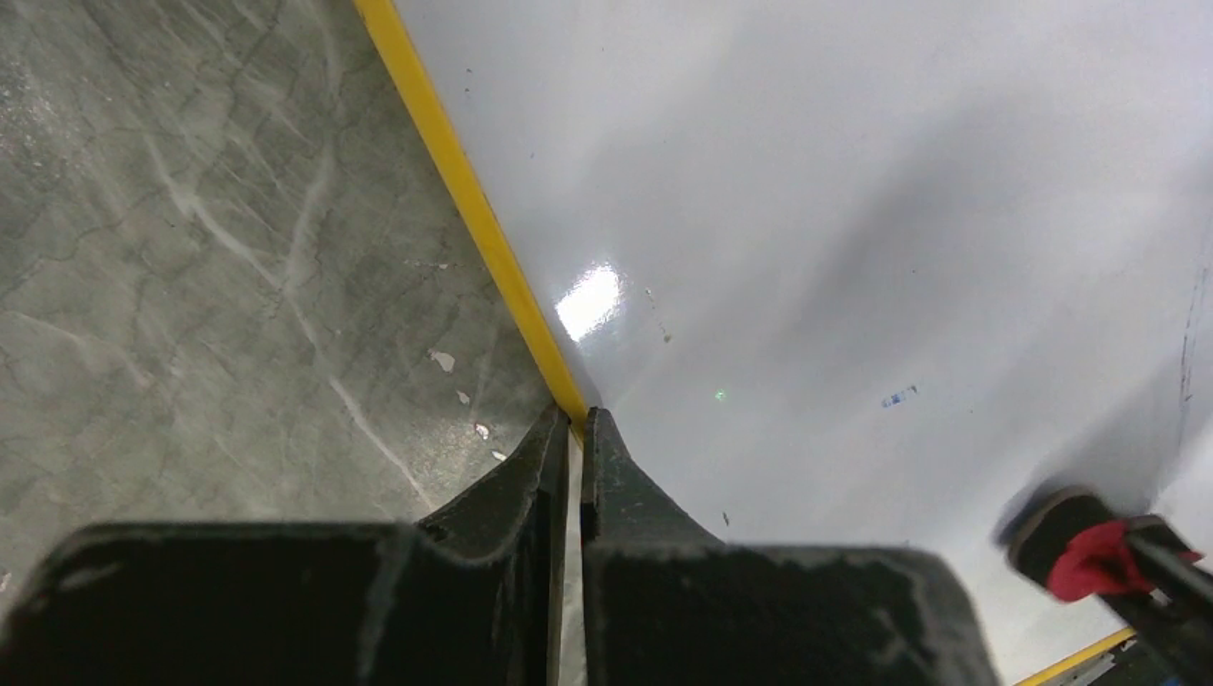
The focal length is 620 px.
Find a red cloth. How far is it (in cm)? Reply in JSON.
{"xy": [1093, 568], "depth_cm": 19.9}
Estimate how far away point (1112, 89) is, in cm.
15.0
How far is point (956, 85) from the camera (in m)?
0.139
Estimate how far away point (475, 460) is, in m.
0.154
